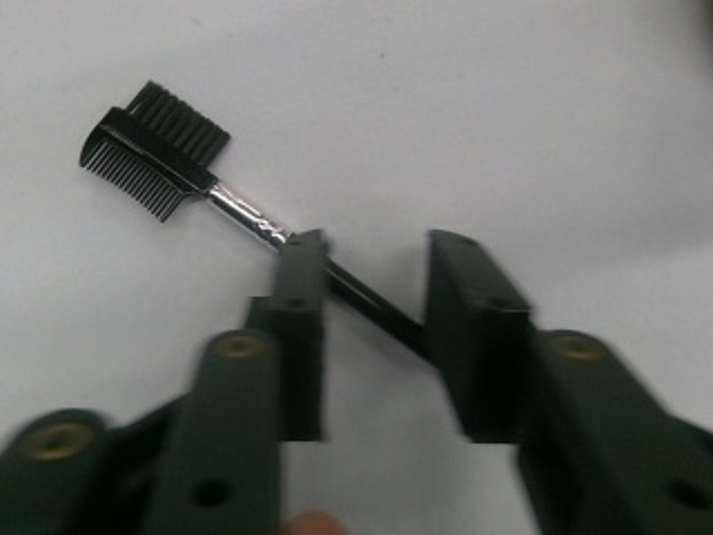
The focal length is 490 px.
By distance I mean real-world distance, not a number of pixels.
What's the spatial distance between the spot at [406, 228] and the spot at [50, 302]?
9.0 cm
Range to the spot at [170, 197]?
11.2 cm
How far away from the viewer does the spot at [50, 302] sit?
11.6 cm
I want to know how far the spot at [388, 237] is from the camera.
11.8 cm
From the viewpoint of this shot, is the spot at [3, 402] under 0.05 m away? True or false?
false
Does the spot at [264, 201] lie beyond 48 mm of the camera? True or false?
true
